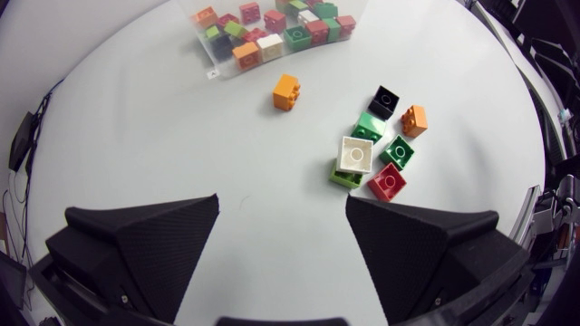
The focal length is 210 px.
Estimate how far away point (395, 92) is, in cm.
26.2
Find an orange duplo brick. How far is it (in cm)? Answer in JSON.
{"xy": [285, 94], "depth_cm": 22.6}
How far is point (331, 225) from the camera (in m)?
0.20
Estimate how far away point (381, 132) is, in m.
0.21
